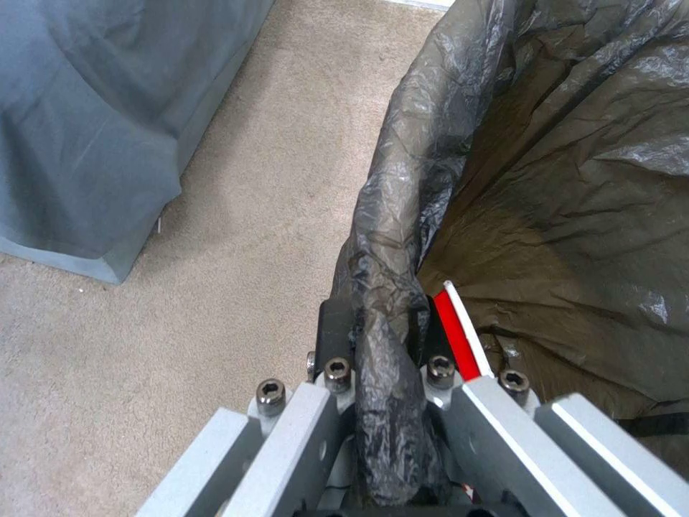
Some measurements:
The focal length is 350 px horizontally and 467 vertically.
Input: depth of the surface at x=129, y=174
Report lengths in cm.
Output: 40.0
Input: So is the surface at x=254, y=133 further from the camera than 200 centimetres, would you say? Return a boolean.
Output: False
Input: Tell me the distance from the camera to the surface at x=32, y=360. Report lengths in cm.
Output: 50.0
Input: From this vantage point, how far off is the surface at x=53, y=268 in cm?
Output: 56.2
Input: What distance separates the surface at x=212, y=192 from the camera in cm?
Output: 63.5
